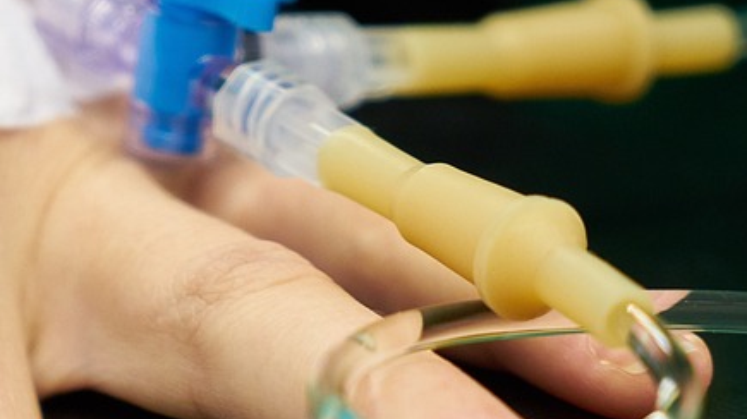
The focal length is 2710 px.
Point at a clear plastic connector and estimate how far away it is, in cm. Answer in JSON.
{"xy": [275, 117], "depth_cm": 28.8}
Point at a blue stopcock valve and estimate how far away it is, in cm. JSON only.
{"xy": [194, 28], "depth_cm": 29.3}
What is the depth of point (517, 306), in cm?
25.8
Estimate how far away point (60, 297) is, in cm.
29.1
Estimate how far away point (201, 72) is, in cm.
29.7
